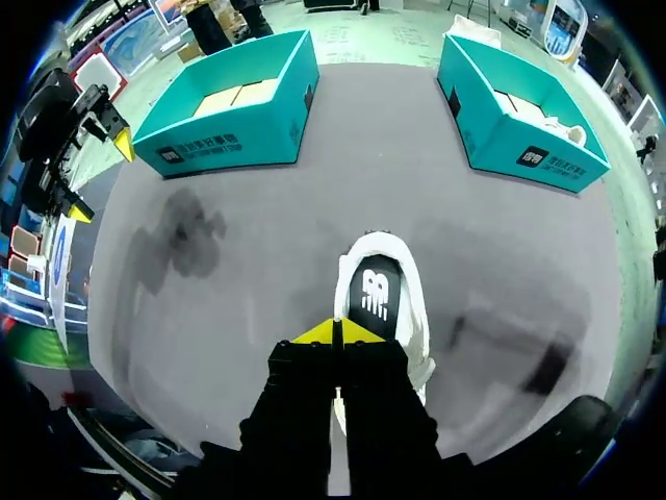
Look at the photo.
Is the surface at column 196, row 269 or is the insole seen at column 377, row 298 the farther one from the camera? the surface at column 196, row 269
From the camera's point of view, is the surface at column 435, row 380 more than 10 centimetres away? yes
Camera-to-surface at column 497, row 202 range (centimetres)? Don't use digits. thirty centimetres
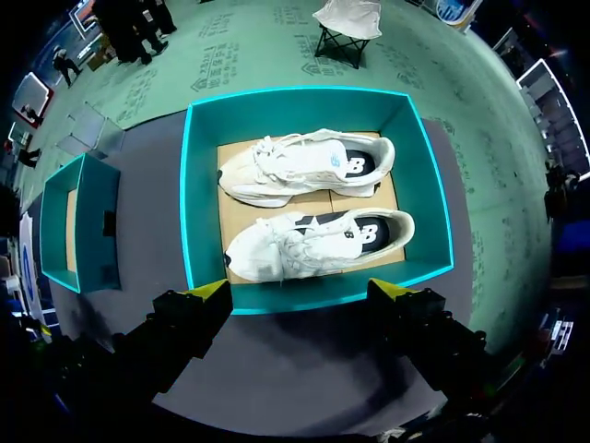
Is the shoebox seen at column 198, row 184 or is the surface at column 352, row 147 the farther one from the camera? the surface at column 352, row 147
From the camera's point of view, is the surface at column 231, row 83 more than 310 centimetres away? no
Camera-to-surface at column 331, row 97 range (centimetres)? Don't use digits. twenty-seven centimetres
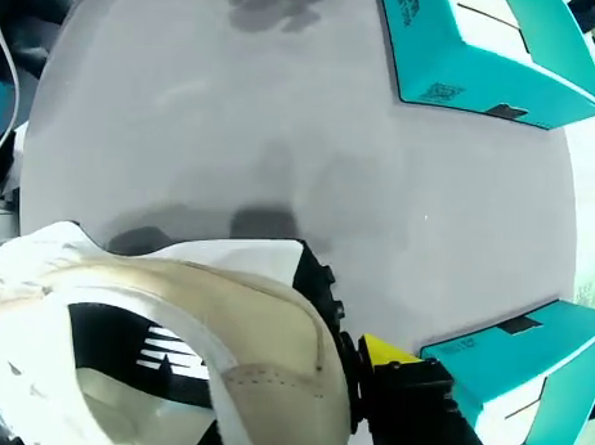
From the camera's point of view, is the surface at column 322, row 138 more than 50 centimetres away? no
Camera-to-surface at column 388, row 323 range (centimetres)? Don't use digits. twenty-nine centimetres
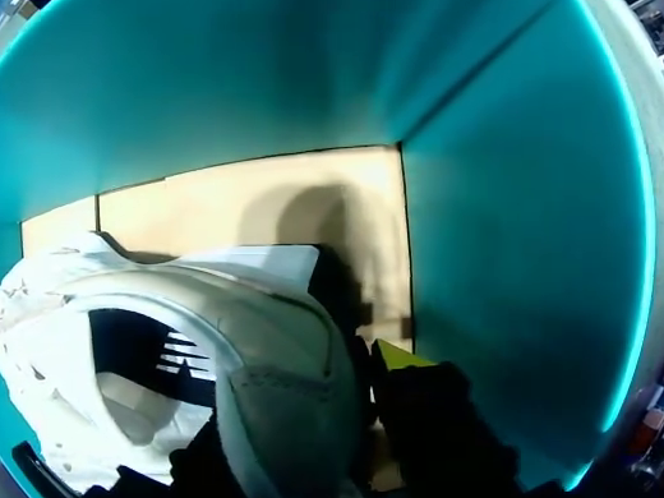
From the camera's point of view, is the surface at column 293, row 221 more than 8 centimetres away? yes
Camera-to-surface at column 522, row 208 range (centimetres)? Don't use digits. six centimetres
